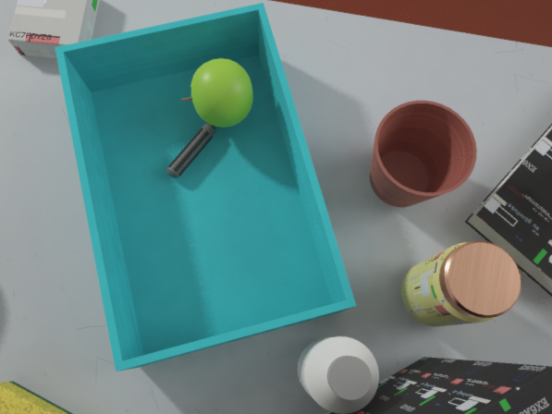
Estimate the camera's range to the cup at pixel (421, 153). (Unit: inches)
19.4

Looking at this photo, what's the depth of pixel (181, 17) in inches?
21.5

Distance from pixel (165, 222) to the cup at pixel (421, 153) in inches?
10.7

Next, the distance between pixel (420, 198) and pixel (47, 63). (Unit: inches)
16.6

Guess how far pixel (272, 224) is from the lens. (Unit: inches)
18.7

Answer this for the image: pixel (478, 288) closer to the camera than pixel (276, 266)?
Yes

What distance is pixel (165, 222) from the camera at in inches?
18.6

